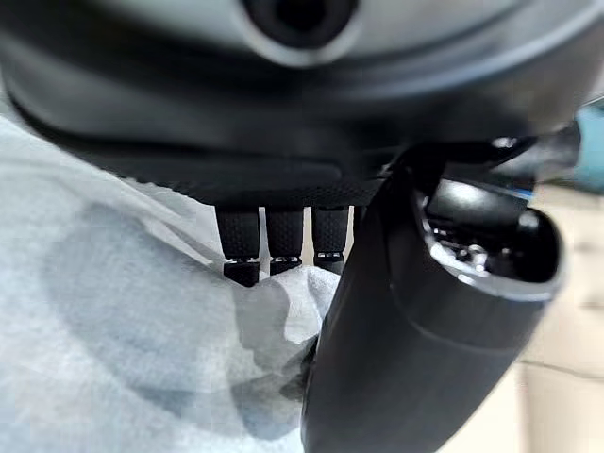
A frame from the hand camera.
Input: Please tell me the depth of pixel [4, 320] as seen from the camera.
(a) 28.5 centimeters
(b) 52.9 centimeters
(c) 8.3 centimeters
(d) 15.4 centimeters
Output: c
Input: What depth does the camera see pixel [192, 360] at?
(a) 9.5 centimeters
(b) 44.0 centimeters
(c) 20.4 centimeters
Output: a
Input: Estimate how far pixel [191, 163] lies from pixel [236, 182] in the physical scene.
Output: 1.1 centimeters.
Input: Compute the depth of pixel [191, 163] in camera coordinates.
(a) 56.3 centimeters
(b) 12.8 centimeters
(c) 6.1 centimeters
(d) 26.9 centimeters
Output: c
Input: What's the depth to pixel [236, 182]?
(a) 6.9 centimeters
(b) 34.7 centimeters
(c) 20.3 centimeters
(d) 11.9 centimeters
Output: a
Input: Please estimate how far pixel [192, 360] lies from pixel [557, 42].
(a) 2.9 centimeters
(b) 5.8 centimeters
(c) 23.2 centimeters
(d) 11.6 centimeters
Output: d
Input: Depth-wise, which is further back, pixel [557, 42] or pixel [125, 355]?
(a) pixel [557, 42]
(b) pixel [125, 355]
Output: b
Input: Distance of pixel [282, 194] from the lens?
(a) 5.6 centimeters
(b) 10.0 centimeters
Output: b
